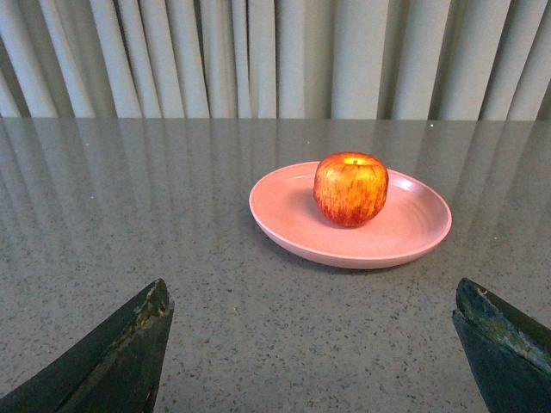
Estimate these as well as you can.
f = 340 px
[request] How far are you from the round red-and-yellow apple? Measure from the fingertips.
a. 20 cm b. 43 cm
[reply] a
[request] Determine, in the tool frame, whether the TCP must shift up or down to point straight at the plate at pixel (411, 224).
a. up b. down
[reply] b
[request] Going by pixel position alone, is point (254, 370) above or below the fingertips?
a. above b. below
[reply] b
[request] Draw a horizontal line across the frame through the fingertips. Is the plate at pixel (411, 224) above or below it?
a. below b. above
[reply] b
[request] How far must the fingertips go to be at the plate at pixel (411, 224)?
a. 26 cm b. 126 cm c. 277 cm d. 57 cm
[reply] a
